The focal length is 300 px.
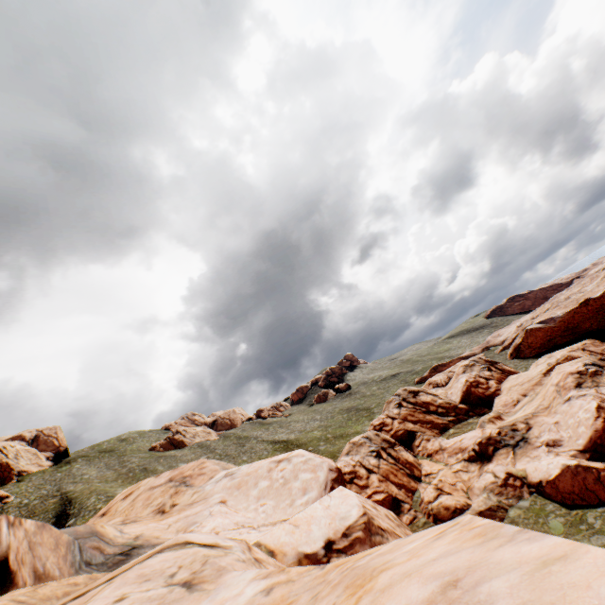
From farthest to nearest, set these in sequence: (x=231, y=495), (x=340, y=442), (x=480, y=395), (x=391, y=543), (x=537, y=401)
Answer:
(x=340, y=442)
(x=480, y=395)
(x=537, y=401)
(x=231, y=495)
(x=391, y=543)

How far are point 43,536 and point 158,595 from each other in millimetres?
7971

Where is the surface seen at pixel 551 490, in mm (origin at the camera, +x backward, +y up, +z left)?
(-26453, -16409, -21782)

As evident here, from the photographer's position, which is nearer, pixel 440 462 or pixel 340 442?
pixel 440 462

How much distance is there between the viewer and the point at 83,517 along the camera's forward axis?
1841 inches

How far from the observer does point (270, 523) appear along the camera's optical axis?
44.7 ft

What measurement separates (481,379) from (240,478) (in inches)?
1939

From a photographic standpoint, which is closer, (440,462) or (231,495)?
(231,495)

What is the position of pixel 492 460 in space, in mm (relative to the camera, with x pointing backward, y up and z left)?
(-33938, -17764, -21370)

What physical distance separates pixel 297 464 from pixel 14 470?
3487 inches

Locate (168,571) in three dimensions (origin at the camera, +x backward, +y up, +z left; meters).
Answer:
(-6.45, -5.74, 2.85)

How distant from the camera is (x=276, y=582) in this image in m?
4.95

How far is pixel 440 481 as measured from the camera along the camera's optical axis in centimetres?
3347

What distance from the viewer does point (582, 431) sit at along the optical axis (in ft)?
91.9

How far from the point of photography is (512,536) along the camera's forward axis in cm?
248

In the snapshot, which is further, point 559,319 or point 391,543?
point 559,319

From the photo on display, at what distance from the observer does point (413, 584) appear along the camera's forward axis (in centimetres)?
246

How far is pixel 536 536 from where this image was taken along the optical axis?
7.42ft

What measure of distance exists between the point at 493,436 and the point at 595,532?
14039mm

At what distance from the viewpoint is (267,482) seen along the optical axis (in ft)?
59.4

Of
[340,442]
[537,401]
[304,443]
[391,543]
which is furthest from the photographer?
[304,443]

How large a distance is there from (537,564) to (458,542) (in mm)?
1409

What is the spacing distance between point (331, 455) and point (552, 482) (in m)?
35.1
